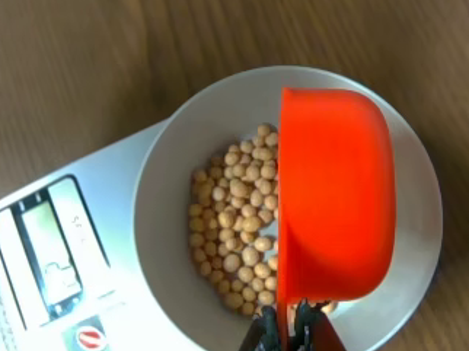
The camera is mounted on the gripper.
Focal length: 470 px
Compare the white bowl with the scoop: which one is closer to the camera?
Answer:
the scoop
how far the scoop seen at [334, 147] from the white bowl seen at [238, 104]
In centimetres, please.
Answer:
9.5 centimeters or so.
How long is it, the scoop in centimetres?
Answer:
Around 5.5 centimeters long.
